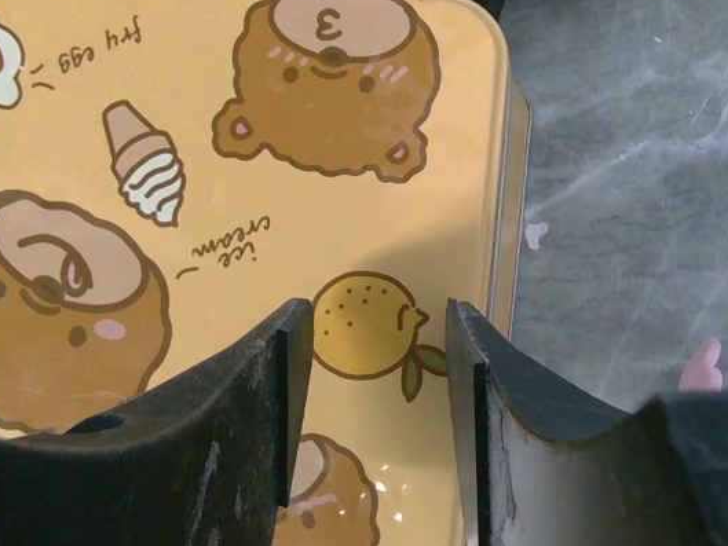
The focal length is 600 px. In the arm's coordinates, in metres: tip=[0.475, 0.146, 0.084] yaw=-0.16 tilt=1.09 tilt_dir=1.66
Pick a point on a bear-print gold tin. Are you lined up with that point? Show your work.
Bear-print gold tin: at (194, 149)
Going straight down, the gripper lands at: (399, 316)
Gap right in the picture ≈ -0.054 m
Gap up in the picture ≈ 0.047 m
Picture right, in the arm's axes = (cos(yaw), sin(yaw)) = (cos(-0.16), sin(-0.16)) = (0.987, -0.159)
Picture up, in the arm's axes = (-sin(yaw), cos(yaw)) = (0.159, 0.987)
Move = gap right × picture right + gap up × picture up = -0.054 × (0.987, -0.159) + 0.047 × (0.159, 0.987) = (-0.046, 0.055) m
New position = tip + move = (0.475, 0.146) + (-0.046, 0.055) = (0.429, 0.201) m
Length of the move = √((-0.046)² + 0.055²) = 0.072 m
Lined up (within 0.02 m)? 0.072 ≥ 0.02, so no
